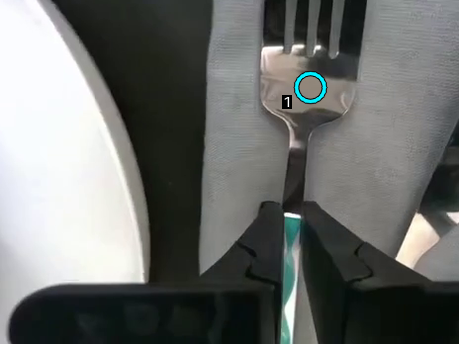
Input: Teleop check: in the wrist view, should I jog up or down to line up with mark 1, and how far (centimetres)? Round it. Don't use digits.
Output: up: four centimetres
